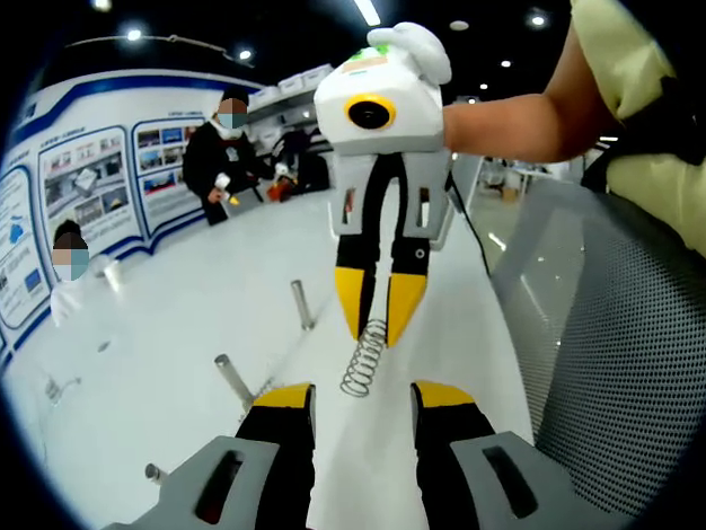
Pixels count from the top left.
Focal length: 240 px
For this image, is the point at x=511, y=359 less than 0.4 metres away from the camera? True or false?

true

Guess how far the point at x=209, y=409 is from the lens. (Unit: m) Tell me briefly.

The scene depth at the point at x=209, y=409 is 0.158 metres.

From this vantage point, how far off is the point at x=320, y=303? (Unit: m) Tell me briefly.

The depth of the point at x=320, y=303 is 0.304 metres.

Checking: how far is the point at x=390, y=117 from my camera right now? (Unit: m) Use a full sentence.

The camera's distance to the point at x=390, y=117 comes out to 0.108 metres.

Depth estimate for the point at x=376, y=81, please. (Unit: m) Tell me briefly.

The depth of the point at x=376, y=81 is 0.092 metres.

